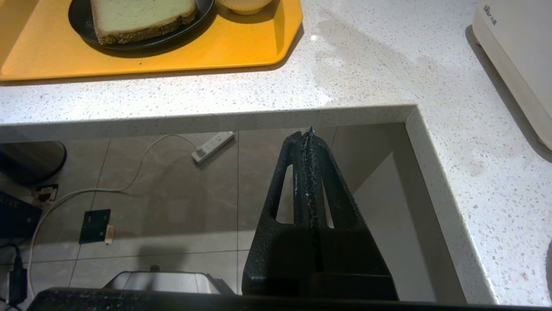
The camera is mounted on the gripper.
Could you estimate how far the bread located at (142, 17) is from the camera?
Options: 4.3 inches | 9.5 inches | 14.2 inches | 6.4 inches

14.2 inches

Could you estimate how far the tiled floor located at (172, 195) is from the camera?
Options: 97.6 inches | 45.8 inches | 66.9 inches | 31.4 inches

45.8 inches

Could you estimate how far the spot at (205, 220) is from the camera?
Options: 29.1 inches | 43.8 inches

43.8 inches

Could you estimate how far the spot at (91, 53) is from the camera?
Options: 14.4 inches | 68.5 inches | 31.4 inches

14.4 inches

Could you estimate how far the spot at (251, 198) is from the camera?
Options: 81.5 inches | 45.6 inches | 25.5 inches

45.6 inches

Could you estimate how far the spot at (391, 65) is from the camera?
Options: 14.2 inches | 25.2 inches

14.2 inches

